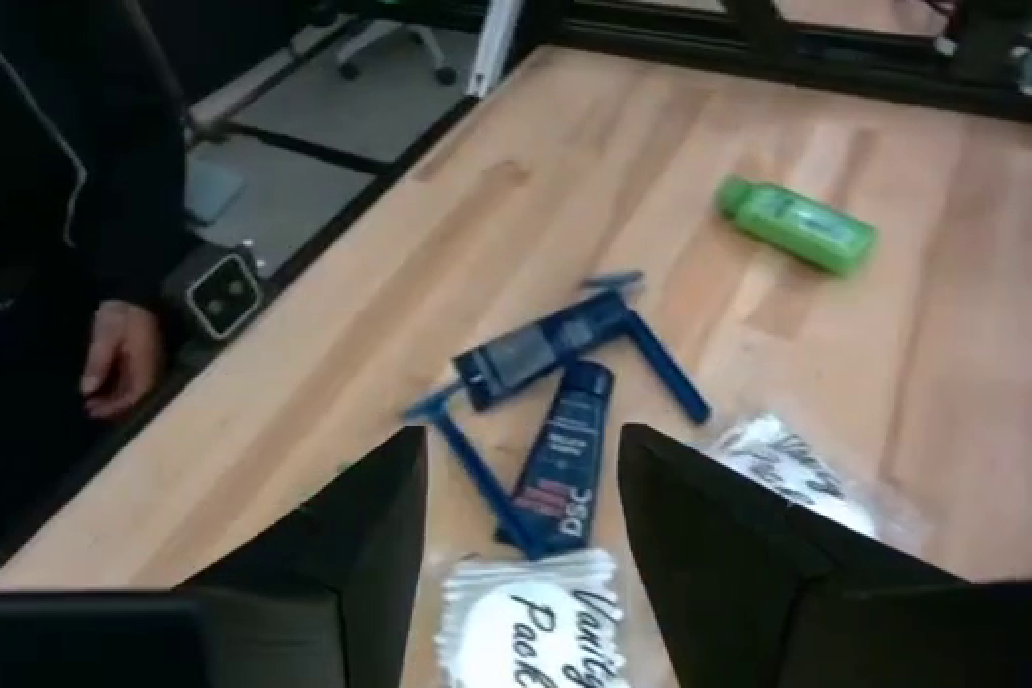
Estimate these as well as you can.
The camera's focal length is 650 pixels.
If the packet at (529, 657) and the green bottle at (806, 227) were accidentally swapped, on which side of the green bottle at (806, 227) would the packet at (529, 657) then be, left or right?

right

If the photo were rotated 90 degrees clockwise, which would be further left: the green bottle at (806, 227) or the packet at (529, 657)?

the packet

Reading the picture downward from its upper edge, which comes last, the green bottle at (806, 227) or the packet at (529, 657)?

the packet

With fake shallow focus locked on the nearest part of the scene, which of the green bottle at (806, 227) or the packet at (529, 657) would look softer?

the green bottle

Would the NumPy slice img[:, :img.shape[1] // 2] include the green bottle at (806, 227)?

no

